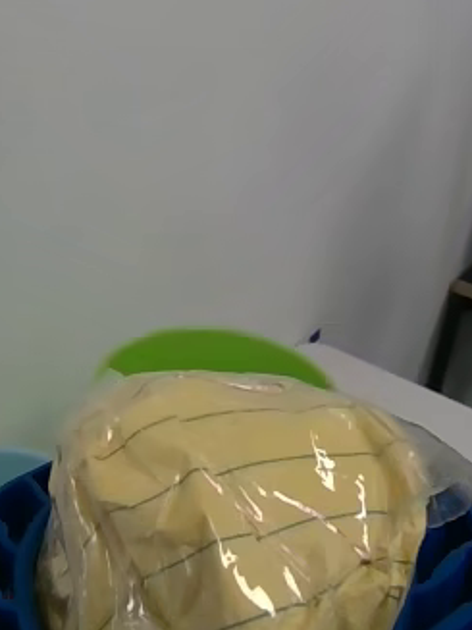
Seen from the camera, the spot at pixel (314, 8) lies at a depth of seventy-five centimetres.
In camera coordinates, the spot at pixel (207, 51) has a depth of sixty-four centimetres.
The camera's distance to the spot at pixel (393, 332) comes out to one hundred thirty-six centimetres.
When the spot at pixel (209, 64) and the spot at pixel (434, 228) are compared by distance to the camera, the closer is the spot at pixel (209, 64).
